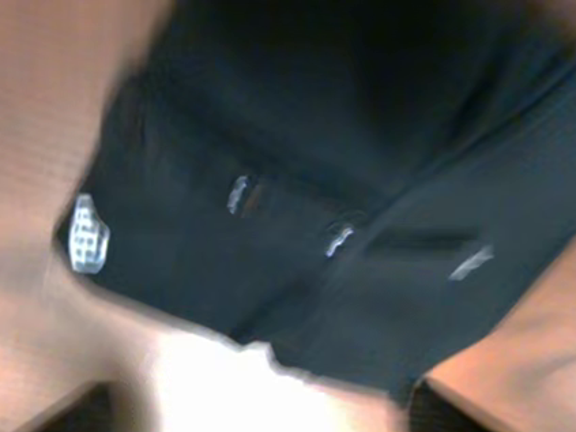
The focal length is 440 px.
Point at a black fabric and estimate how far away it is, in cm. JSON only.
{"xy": [411, 123], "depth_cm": 19.9}
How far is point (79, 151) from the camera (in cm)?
20.7
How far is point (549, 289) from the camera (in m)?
0.242
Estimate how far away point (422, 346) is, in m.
0.247
